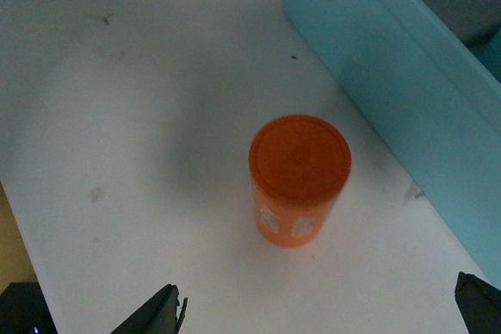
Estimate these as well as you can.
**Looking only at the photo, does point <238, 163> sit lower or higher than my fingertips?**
Higher.

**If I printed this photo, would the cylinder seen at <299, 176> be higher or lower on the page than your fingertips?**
Higher.

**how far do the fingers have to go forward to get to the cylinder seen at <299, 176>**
Approx. 6.2 cm.

